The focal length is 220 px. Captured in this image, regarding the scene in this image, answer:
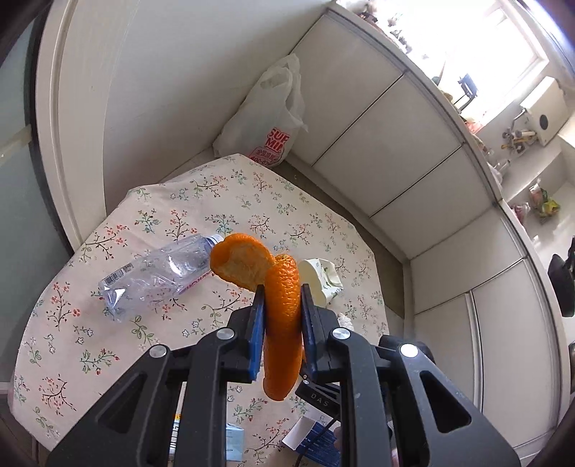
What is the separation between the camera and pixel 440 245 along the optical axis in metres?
1.026

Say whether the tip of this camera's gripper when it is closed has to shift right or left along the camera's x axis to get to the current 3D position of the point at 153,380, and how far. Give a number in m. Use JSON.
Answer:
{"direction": "left", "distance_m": 0.041}

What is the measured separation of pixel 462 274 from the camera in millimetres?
782

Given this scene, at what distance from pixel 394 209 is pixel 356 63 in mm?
721

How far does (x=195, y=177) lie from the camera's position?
368 mm

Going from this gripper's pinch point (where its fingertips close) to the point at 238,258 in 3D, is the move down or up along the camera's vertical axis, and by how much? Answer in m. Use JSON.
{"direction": "up", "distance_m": 0.023}

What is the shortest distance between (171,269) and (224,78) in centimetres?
55.0

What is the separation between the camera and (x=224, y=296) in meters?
0.301

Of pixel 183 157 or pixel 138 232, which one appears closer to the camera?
pixel 138 232

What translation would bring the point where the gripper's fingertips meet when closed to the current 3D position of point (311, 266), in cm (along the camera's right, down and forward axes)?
(4.7, 1.3, 23.7)

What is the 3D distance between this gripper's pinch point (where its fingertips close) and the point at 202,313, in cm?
18.8

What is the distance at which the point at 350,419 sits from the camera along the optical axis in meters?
0.042

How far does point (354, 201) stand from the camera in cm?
107.3

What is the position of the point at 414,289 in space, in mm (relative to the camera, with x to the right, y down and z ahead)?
(708, 281, 1027)

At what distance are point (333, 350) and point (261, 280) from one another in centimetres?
6.2

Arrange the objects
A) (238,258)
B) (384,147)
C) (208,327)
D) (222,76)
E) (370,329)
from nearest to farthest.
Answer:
(238,258) → (208,327) → (370,329) → (222,76) → (384,147)

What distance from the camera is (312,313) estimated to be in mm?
94

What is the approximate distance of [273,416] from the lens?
23.7 cm

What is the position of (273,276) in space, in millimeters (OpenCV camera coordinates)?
(-5, 20, 115)

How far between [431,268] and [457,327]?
40.5cm

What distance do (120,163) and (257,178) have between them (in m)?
0.317

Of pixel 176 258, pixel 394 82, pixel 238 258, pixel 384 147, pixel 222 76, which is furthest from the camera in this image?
pixel 384 147

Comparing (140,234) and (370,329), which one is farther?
(370,329)

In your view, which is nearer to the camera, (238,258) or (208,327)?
(238,258)

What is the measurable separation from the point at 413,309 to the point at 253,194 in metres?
1.011

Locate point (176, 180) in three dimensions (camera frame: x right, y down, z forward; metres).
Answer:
(-0.186, -0.100, 0.347)

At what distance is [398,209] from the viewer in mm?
1009
